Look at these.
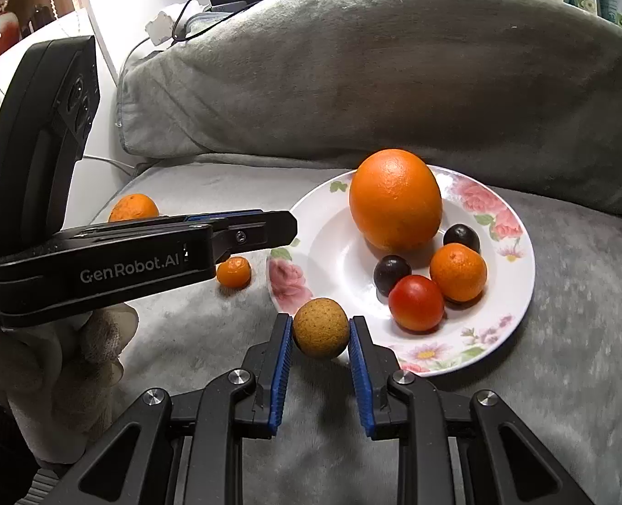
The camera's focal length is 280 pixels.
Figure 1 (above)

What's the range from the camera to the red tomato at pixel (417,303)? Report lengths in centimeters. 14.3 centimeters
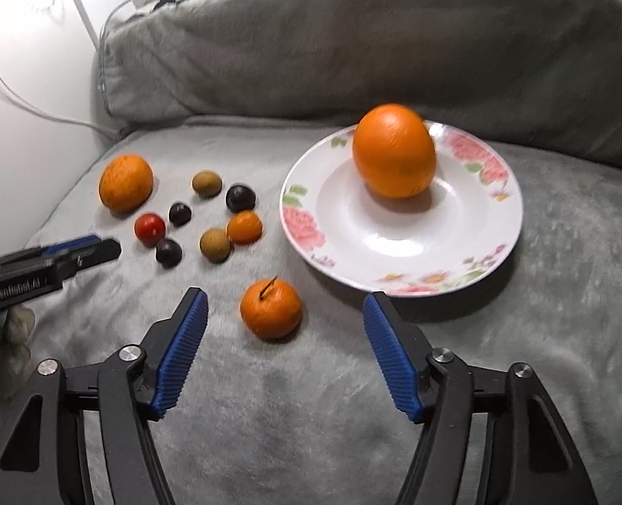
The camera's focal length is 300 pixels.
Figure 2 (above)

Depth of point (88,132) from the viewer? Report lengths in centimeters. 39.6 centimeters
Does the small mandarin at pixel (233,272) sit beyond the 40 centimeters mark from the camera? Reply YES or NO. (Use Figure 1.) NO
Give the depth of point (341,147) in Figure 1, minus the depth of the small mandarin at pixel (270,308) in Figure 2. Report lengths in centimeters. 11.7 centimeters
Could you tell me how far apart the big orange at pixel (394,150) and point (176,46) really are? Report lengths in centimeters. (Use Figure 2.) 32.0 centimeters
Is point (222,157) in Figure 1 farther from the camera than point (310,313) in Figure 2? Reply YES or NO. YES
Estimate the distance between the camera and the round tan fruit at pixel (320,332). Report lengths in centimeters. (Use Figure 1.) 10.8 centimeters
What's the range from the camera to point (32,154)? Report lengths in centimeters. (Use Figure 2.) 30.4 centimeters
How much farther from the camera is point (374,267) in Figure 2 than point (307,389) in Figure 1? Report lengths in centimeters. 3.6 centimeters
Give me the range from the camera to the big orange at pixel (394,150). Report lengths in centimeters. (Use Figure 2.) 19.1 centimeters
